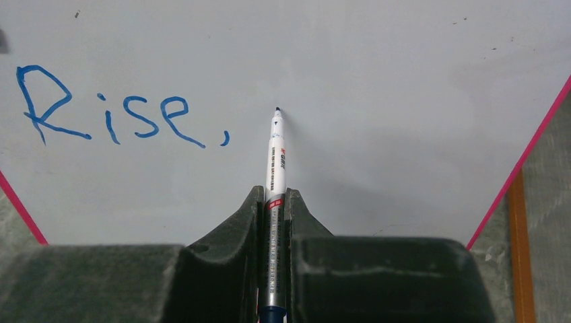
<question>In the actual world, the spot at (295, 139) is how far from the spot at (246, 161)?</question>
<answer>Approx. 1.6 inches.</answer>
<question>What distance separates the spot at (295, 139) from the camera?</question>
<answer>Approx. 8.5 inches.</answer>
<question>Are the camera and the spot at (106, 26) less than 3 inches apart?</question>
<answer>No.</answer>
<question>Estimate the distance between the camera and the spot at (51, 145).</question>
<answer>Approx. 7.7 inches.</answer>
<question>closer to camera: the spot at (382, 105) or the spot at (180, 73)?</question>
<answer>The spot at (180, 73).</answer>
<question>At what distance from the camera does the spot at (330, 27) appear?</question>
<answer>Approx. 6.9 inches.</answer>
